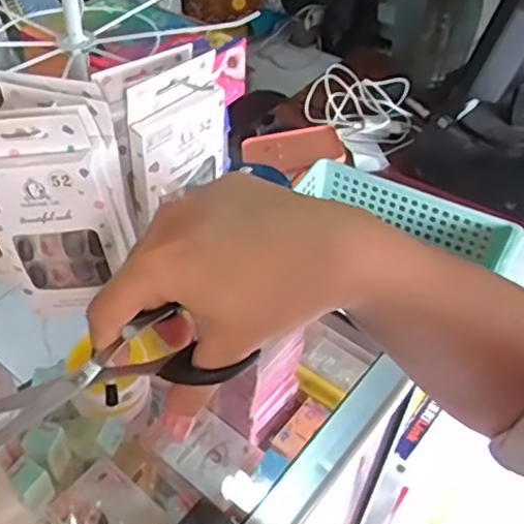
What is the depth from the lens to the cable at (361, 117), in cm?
111.7
